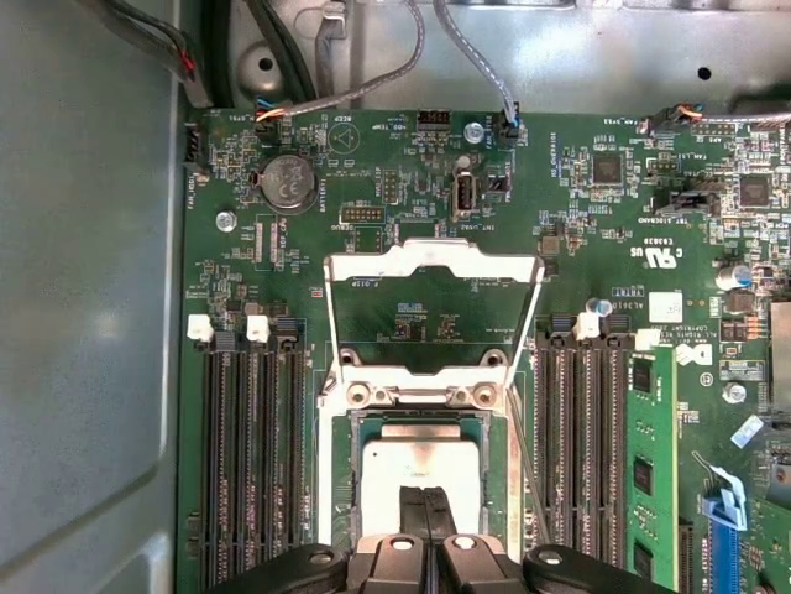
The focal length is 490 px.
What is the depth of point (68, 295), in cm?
12.4
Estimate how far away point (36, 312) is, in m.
0.112
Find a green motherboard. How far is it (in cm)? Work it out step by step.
Position in the image: (651, 228)
Endpoints: (182, 352), (781, 352)
Size in the image = 781 − 182 = 599 px
Actual size ≈ 22.7 cm
Depth = focal length × actual size / size in the image = 490 × 22.7 / 599 = 18.6 cm
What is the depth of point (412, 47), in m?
0.205
